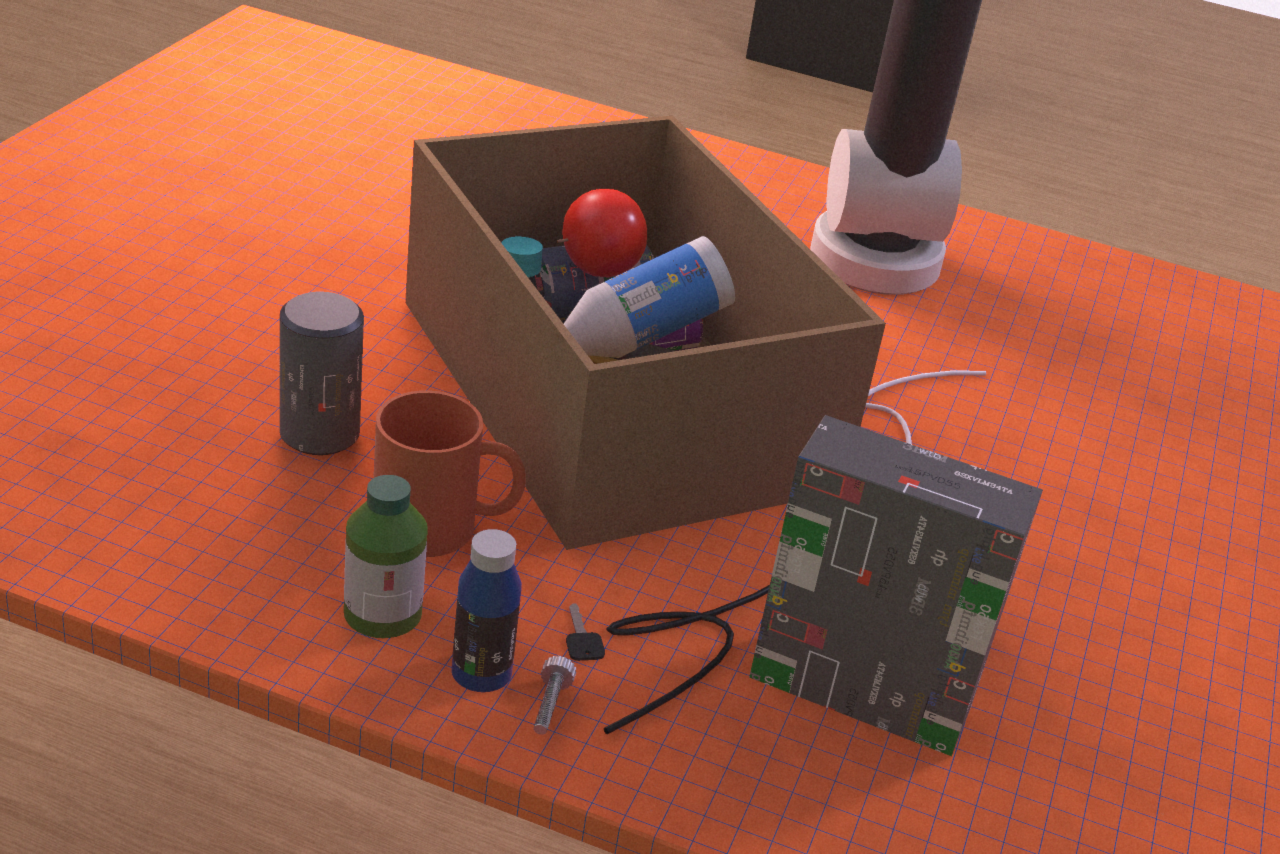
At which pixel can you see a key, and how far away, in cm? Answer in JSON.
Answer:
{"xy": [583, 640], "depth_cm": 123.8}

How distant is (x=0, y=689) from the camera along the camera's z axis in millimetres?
2367

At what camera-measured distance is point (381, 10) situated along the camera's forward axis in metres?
4.509

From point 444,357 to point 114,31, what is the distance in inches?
120.01

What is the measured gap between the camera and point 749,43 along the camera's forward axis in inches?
177.94

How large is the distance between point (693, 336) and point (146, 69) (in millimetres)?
802

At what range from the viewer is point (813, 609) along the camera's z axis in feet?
3.855

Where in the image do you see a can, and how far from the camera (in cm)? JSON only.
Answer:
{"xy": [320, 372], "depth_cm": 133.2}

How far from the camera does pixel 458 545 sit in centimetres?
130.6

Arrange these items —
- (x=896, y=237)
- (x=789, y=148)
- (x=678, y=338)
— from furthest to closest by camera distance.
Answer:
(x=789, y=148), (x=896, y=237), (x=678, y=338)

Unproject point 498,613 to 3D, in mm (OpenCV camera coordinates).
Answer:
(-96, 127, 1145)

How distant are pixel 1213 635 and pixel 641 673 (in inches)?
18.51

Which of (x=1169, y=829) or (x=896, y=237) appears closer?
(x=1169, y=829)

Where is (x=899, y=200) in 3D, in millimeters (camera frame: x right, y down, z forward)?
(258, -225, 1673)

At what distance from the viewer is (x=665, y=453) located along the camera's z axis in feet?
4.302

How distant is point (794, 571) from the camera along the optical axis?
1.165 m

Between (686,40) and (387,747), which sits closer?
(387,747)

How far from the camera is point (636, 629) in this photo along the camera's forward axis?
1.252 metres

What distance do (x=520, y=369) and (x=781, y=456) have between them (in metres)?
0.224
